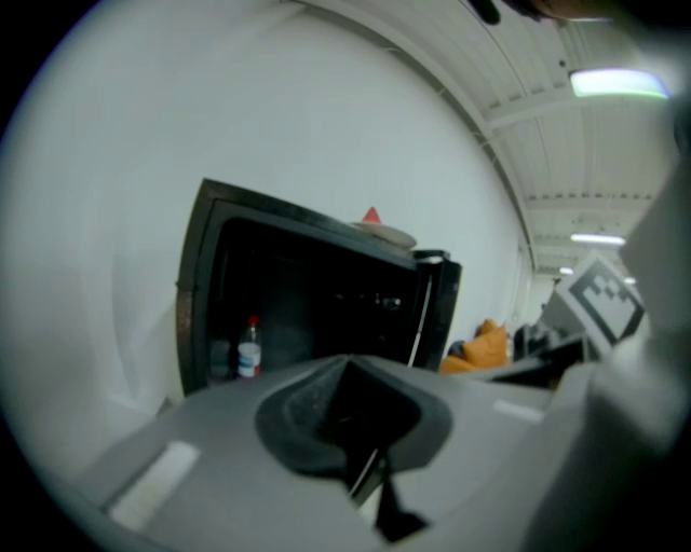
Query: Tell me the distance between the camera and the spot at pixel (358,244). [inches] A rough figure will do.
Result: 8 in.
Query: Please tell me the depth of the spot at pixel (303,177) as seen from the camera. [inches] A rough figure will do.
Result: 20 in.
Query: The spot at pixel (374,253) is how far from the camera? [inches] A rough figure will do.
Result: 9 in.
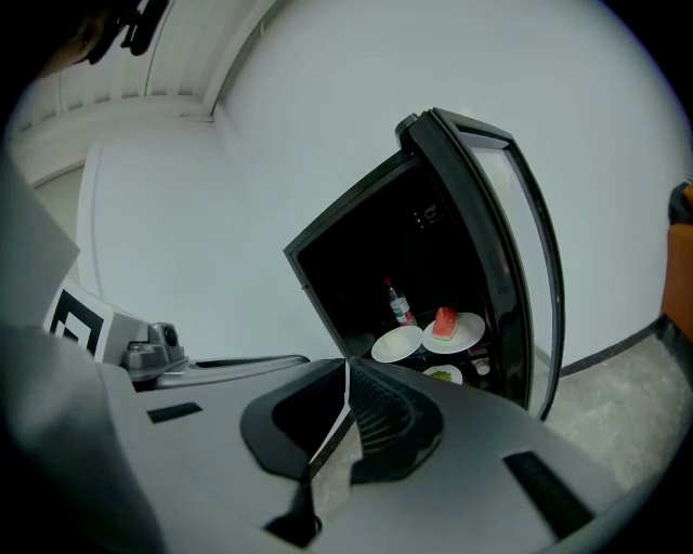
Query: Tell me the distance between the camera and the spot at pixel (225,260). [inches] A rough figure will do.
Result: 29 in.
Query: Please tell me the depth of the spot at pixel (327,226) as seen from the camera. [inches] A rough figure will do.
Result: 12 in.
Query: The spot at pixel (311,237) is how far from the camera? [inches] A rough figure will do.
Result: 13 in.
